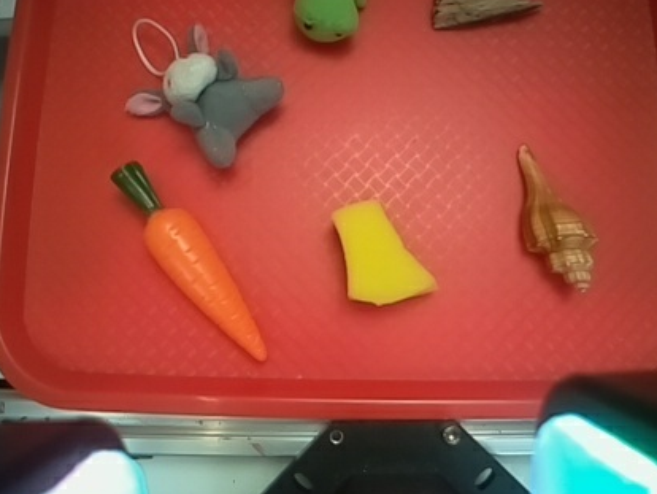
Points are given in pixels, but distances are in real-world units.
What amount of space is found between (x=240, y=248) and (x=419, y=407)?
0.130m

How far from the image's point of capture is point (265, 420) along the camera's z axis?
28.8 cm

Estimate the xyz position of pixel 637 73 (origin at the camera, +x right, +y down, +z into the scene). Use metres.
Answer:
(0.191, -0.107, 0.309)

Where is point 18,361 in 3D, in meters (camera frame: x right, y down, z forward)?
(-0.167, 0.061, 0.278)

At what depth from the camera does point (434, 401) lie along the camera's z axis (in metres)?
0.274

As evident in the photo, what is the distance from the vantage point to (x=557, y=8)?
12.35 inches

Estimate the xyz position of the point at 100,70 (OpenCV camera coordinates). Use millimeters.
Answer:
(-136, -105, 309)

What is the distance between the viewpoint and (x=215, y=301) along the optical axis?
0.930 ft

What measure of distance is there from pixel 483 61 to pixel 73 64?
0.246m

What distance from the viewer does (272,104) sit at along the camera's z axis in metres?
0.298

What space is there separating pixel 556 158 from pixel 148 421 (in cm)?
27.7

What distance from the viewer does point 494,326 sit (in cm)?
29.2

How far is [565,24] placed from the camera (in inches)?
12.30

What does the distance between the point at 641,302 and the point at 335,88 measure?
218mm

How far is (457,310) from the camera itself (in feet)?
0.959

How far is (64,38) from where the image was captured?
1.023 ft

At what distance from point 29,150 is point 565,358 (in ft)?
1.085

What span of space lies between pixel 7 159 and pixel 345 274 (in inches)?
7.90
